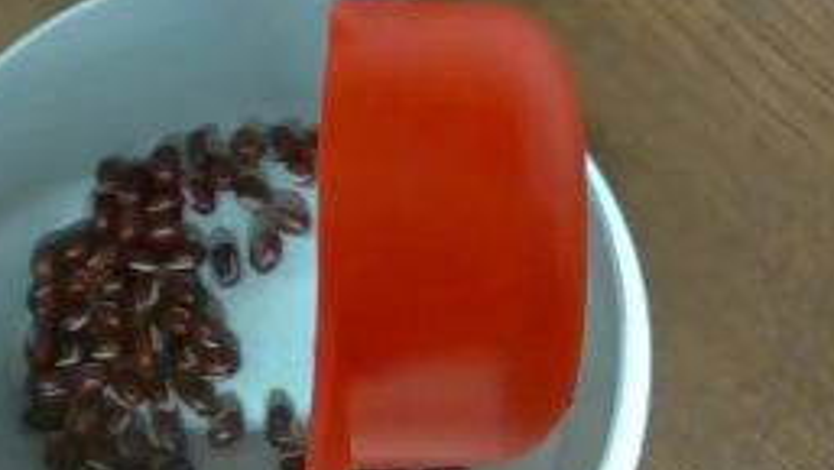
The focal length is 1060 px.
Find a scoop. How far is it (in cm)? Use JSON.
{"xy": [452, 137], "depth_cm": 10.1}
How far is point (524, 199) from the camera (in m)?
0.100
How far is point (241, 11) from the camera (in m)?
0.183
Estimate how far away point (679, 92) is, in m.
0.264
